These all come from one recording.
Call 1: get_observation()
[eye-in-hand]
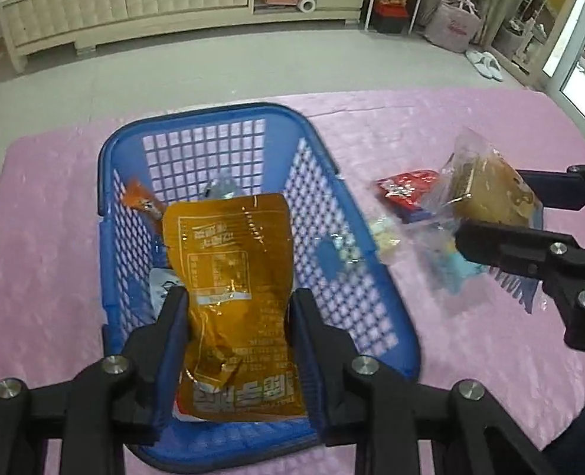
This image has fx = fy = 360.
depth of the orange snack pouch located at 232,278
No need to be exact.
About 11 cm
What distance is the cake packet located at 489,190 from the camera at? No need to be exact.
About 14 cm
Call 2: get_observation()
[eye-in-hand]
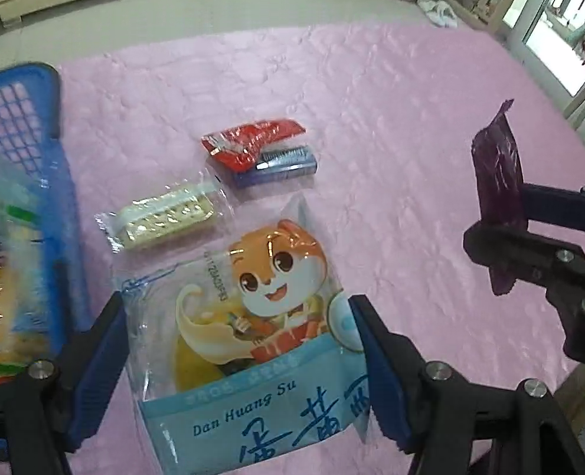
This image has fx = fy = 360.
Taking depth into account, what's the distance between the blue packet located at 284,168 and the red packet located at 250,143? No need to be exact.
About 4 cm
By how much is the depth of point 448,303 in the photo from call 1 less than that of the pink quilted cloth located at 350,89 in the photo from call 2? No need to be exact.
6 cm
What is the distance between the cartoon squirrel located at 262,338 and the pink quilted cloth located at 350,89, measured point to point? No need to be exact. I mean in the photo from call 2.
About 39 cm
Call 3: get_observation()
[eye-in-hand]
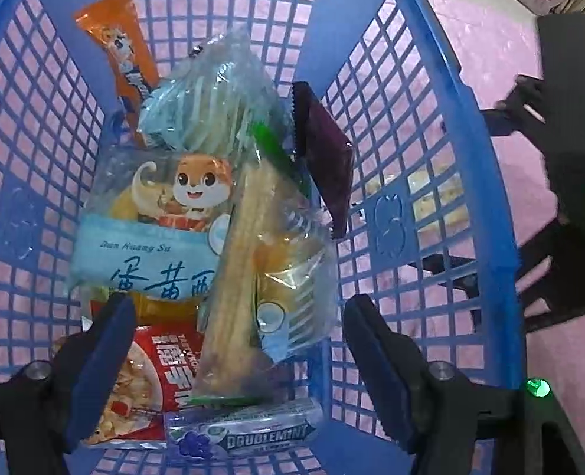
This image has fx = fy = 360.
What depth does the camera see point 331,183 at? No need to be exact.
About 18 cm
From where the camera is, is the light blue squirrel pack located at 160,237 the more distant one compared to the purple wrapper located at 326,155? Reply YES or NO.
NO
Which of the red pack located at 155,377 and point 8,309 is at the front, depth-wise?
Point 8,309
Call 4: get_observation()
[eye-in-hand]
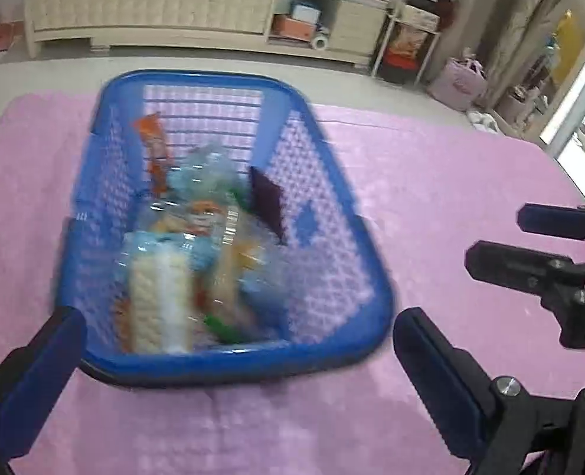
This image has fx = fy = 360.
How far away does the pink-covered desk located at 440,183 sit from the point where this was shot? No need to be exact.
About 53 cm
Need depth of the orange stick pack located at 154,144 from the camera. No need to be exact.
About 30 cm
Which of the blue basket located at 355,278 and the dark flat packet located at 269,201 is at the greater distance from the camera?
The dark flat packet
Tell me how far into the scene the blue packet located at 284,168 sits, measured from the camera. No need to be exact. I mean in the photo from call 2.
About 32 cm
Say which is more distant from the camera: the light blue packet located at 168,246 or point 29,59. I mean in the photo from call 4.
Point 29,59
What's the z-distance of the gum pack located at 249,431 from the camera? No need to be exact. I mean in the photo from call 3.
About 16 cm
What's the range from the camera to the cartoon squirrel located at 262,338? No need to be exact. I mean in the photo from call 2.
About 10 cm
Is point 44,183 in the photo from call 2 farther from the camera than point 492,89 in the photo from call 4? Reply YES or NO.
NO
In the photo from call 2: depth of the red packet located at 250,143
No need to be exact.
About 32 cm
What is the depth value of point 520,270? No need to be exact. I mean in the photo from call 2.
About 11 cm
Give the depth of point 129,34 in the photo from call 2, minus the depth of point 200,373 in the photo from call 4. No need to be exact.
87 cm
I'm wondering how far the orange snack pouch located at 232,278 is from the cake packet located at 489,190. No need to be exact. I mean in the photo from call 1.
About 11 cm
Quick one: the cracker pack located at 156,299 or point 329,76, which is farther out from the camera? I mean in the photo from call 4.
Point 329,76
